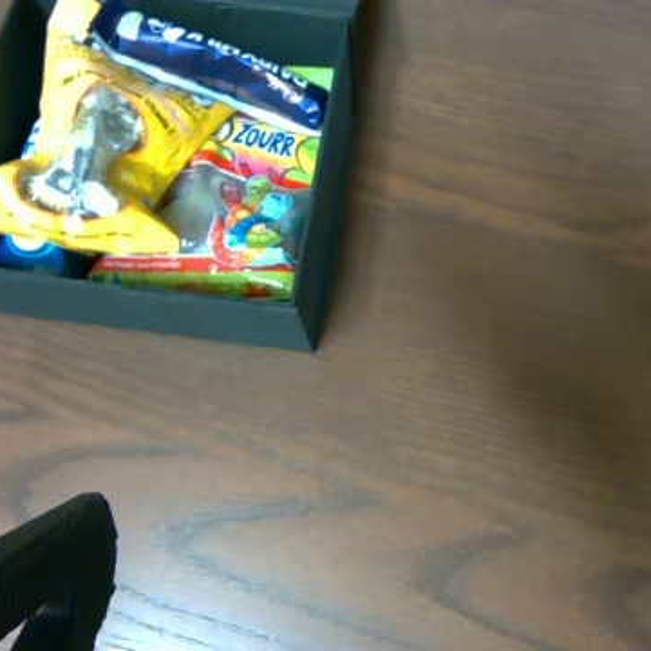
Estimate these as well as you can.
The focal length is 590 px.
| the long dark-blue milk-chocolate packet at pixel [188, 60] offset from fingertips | 11.8 centimetres left, 6.9 centimetres up and 29.5 centimetres forward |
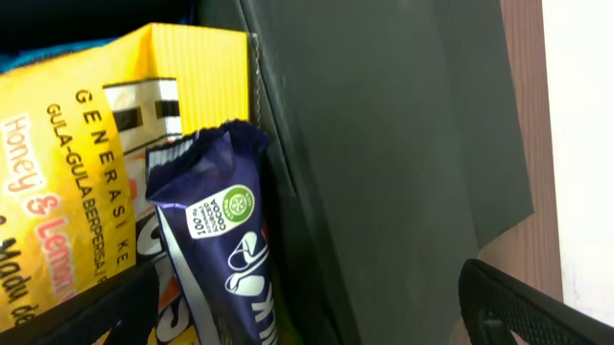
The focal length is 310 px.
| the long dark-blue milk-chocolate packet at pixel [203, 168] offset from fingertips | 2.6 centimetres left, 3.8 centimetres up and 0.3 centimetres forward |
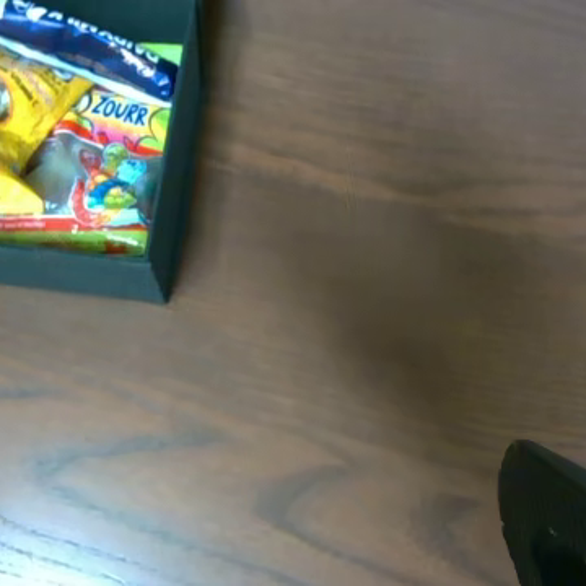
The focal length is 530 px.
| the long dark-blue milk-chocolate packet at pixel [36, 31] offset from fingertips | 12.6 centimetres left, 8.2 centimetres up and 29.1 centimetres forward |
